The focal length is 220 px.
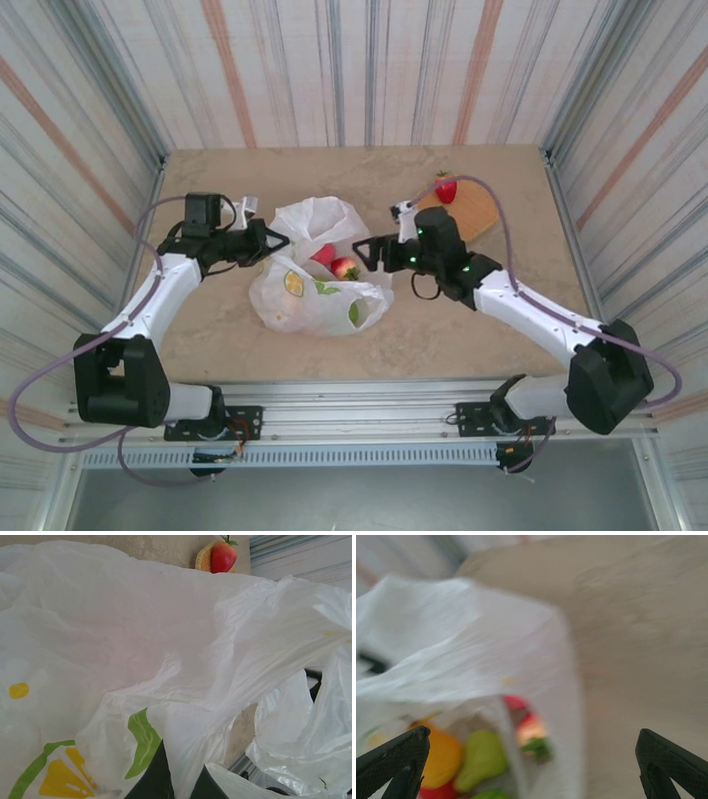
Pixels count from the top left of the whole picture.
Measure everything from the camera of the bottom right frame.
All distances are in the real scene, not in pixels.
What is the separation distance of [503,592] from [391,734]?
39.2cm

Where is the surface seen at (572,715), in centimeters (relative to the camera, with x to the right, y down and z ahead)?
(5.8, 6.7, 29.6)

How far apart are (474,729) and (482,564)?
518mm

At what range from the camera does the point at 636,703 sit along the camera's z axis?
271 millimetres

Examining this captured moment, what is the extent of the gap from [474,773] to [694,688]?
0.29m

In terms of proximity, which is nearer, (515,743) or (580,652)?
(515,743)

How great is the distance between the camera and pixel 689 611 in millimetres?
296

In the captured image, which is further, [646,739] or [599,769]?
[599,769]

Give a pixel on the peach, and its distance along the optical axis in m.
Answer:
(532, 727), 0.261 m

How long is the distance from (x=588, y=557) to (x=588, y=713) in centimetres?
32.9

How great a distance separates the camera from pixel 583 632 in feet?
1.18

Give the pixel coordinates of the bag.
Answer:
[465,656]

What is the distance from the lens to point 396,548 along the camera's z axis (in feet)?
2.03

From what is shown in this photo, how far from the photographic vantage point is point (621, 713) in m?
0.27

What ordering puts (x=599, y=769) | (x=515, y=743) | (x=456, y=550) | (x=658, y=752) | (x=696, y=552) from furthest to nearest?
(x=456, y=550), (x=696, y=552), (x=515, y=743), (x=599, y=769), (x=658, y=752)

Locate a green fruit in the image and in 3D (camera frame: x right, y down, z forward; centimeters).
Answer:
(482, 757), at (-6.1, 11.7, 27.3)

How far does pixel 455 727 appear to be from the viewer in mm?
345

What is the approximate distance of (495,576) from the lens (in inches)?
22.77

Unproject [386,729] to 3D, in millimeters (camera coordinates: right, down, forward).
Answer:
(-158, 70, 236)

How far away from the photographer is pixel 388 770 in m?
0.07
